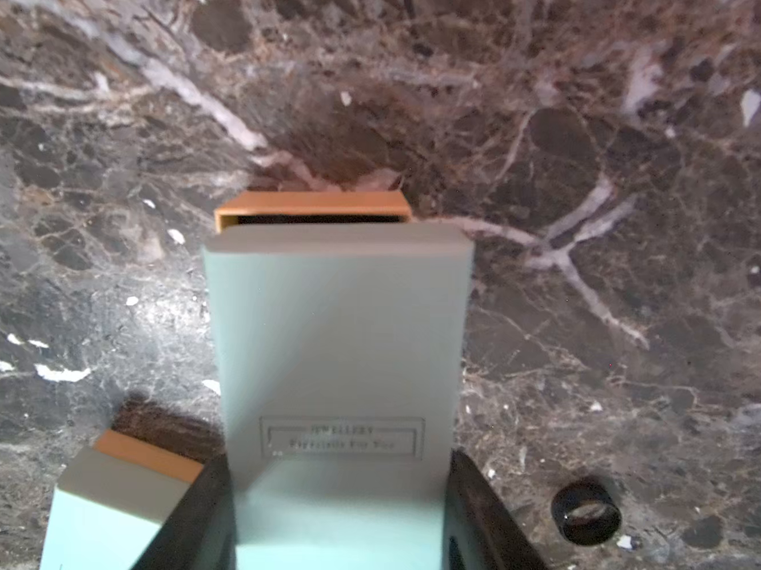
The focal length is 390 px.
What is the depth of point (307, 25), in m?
0.104
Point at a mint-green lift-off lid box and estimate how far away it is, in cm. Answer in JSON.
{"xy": [336, 305], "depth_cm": 7.6}
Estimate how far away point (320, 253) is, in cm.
7.3
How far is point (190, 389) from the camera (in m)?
0.145
